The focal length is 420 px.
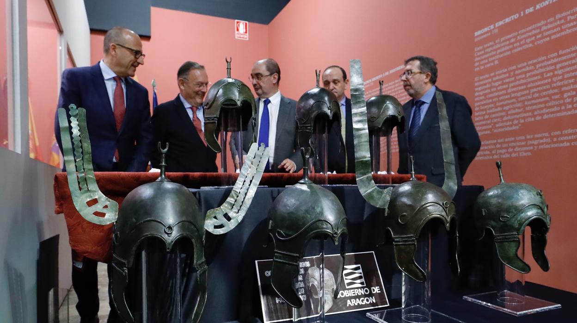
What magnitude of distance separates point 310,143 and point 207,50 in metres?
6.68

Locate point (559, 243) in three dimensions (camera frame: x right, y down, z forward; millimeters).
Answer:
(2159, 655, 3318)

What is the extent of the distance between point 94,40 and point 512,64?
721cm

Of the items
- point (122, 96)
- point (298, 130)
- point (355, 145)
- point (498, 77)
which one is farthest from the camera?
point (498, 77)

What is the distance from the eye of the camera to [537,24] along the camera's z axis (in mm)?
3584

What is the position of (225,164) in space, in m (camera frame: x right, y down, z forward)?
(-0.37, 0.01, 2.43)

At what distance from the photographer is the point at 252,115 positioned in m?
2.42

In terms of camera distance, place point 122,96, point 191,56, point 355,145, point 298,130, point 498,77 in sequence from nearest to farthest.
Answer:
point 355,145 → point 298,130 → point 122,96 → point 498,77 → point 191,56

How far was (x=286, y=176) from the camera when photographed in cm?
256

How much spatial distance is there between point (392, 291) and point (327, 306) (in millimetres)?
519

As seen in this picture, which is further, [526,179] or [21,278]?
[526,179]

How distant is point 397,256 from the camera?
197cm

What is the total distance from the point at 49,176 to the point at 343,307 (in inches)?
109

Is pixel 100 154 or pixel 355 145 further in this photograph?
pixel 100 154

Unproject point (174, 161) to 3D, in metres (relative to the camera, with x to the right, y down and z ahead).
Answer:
(-0.94, 0.00, 3.44)

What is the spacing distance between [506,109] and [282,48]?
5562 mm

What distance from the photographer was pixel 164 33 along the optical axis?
8320 millimetres

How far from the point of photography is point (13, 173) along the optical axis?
7.55 ft

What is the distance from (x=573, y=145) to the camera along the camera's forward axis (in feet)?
10.6

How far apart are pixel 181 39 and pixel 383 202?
291 inches

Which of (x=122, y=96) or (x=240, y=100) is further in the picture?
(x=122, y=96)

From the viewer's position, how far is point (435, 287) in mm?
2629

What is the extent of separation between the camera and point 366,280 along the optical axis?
2309 mm
